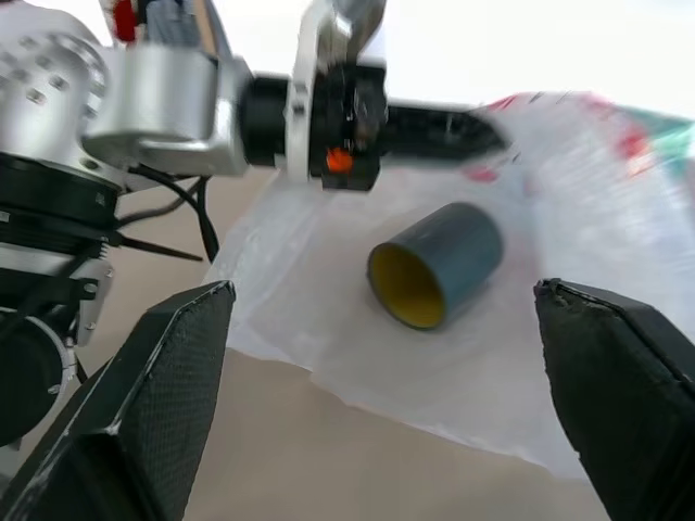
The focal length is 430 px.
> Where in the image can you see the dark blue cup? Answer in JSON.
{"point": [436, 265]}
